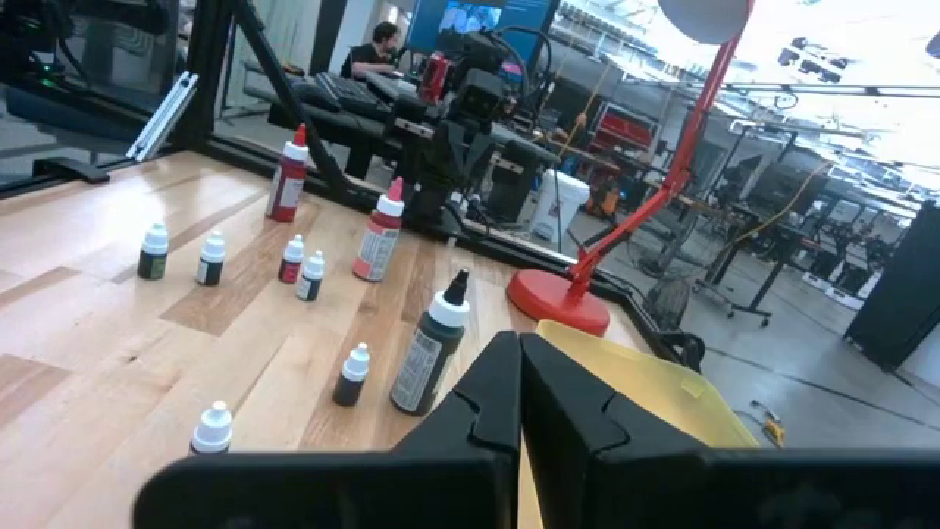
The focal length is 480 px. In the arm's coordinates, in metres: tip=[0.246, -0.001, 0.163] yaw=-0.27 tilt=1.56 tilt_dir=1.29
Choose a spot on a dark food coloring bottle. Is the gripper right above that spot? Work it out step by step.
Dark food coloring bottle: pixel (438, 332)
Going straight down, the gripper lands: below the picture
Gap right in the picture: about 0.014 m
Gap up in the picture: about 0.202 m
Picture right, in the arm's axes = (cos(yaw), sin(yaw)) = (cos(-0.27), sin(-0.27)) = (0.964, -0.267)
Picture up, in the arm's axes = (-sin(yaw), cos(yaw)) = (0.267, 0.964)
Move = gap right * picture right + gap up * picture up = 0.014 * (0.964, -0.267) + 0.202 * (0.267, 0.964) = (0.067, 0.191) m
Goal = tip + move = (0.246, -0.001) + (0.067, 0.191) = (0.313, 0.190) m
Length of the move = sqrt(0.067^2 + 0.191^2) = 0.202 m
Lined up (within 0.02 m)? 0.202 >= 0.02, so no
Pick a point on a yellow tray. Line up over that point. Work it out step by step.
Yellow tray: pixel (661, 384)
Going straight down, the gripper lands: below the picture
Gap right in the picture: about 0.254 m
Gap up in the picture: about 0.303 m
Picture right, in the arm's axes = (cos(yaw), sin(yaw)) = (cos(-0.27), sin(-0.27)) = (0.964, -0.267)
Picture up, in the arm's axes = (-sin(yaw), cos(yaw)) = (0.267, 0.964)
Move = gap right * picture right + gap up * picture up = 0.254 * (0.964, -0.267) + 0.303 * (0.267, 0.964) = (0.326, 0.224) m
Goal = tip + move = (0.246, -0.001) + (0.326, 0.224) = (0.572, 0.223) m
Length of the move = sqrt(0.326^2 + 0.224^2) = 0.396 m
Lined up to begin with (within 0.02 m)? 0.396 >= 0.02, so no
